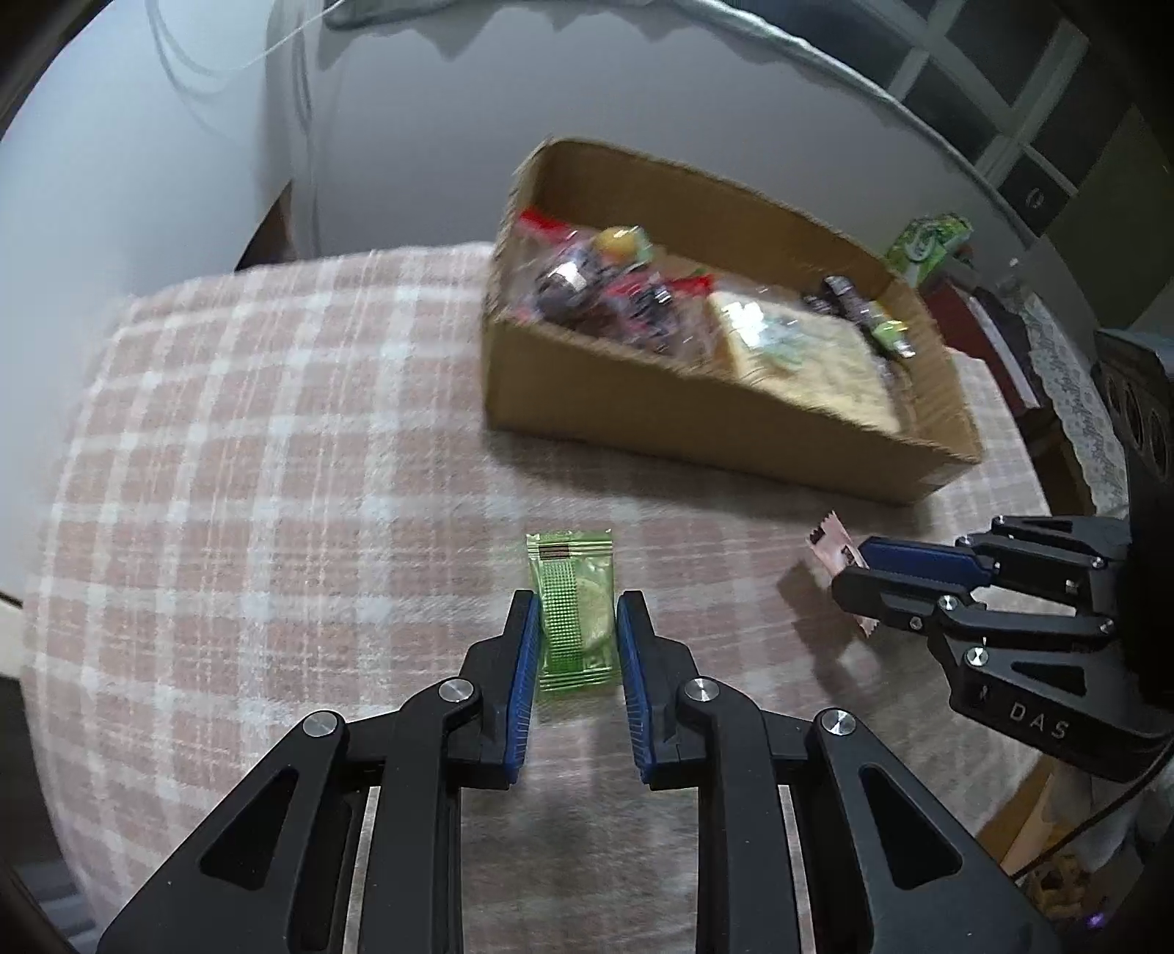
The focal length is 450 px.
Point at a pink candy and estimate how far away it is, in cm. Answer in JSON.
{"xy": [834, 548], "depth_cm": 15.3}
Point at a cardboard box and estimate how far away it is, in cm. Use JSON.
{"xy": [697, 418], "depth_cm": 15.7}
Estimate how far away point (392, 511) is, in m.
0.16
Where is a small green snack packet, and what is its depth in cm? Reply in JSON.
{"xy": [574, 608], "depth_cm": 11.9}
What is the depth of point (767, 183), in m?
0.57
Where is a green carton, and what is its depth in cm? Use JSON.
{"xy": [929, 243], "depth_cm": 58.3}
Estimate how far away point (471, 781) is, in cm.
6.6
